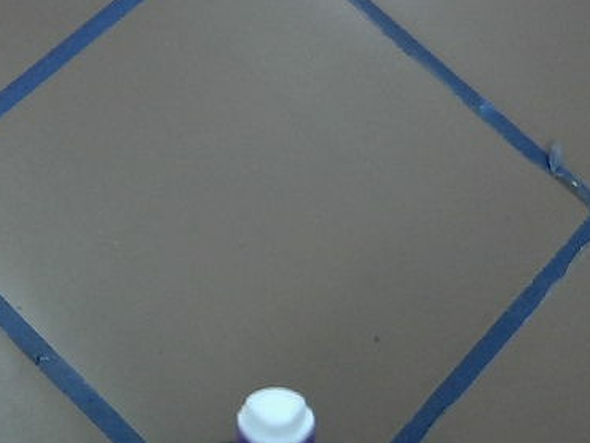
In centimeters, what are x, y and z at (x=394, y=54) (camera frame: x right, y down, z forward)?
(5.1, -8.6, 38.9)

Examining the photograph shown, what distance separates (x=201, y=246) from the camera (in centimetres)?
34.2

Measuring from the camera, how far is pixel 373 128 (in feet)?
1.232

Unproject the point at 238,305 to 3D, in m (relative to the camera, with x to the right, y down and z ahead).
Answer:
(-0.026, 0.038, 0.338)

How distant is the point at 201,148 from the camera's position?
1.167ft

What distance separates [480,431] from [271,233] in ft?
0.425

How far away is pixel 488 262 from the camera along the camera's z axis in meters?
0.367

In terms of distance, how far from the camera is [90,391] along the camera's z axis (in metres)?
0.315

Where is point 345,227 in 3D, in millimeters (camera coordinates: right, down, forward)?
(24, 3, 358)

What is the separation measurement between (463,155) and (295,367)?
0.449 ft

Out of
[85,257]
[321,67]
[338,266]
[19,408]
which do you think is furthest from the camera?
[321,67]

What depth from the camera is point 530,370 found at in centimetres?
35.5

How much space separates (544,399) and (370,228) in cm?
11.1

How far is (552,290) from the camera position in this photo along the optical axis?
36.8cm

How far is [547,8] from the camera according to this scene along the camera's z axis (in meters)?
0.414

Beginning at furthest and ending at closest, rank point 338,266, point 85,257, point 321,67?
point 321,67 → point 338,266 → point 85,257

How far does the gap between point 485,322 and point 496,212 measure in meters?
0.055

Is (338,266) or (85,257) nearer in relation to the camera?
(85,257)

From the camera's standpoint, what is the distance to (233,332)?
0.334 metres

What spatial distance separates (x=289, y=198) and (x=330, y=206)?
0.020m

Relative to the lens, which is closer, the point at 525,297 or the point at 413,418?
the point at 413,418

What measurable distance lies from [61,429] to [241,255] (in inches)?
4.37
